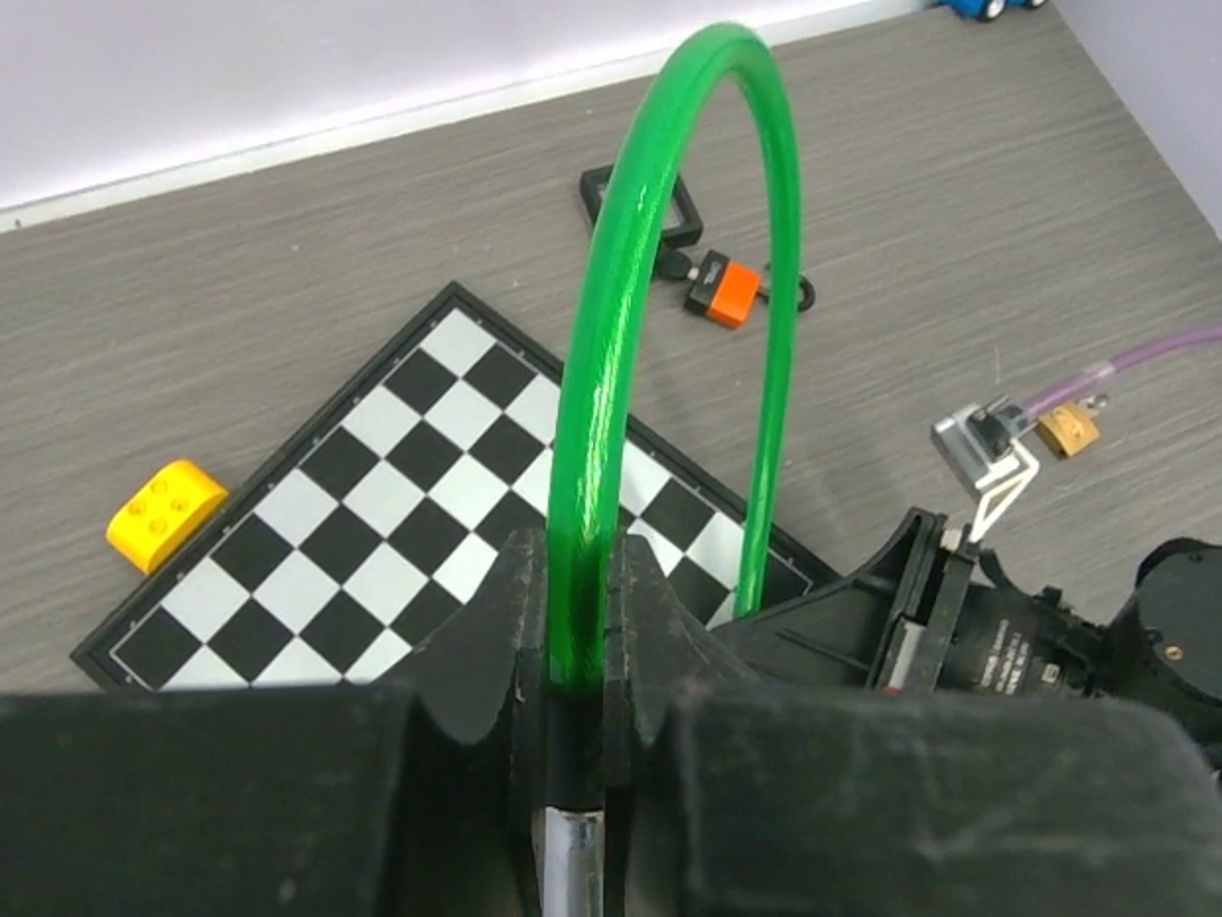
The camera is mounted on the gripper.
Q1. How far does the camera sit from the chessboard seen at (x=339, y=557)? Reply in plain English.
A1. About 49.4cm.

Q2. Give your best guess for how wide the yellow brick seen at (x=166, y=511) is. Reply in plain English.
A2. That'd be about 3.8cm.

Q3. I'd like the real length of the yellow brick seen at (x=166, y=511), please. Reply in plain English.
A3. Around 6.2cm long.

